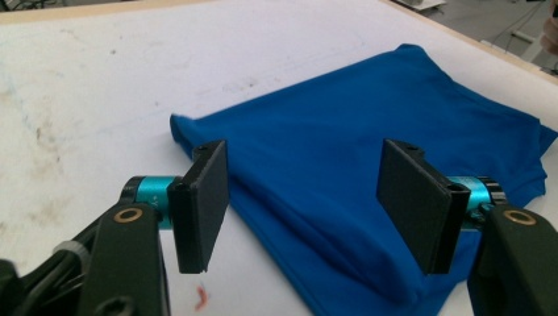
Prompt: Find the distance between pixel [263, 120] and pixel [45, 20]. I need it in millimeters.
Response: 288 mm.

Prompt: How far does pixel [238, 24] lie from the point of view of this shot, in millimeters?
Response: 395 mm.

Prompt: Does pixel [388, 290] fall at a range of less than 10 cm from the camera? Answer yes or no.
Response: No.

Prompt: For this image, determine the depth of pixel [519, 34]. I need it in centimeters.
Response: 249.0 cm.

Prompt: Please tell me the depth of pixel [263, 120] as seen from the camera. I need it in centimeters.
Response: 25.6 cm.

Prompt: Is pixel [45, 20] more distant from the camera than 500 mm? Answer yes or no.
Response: No.

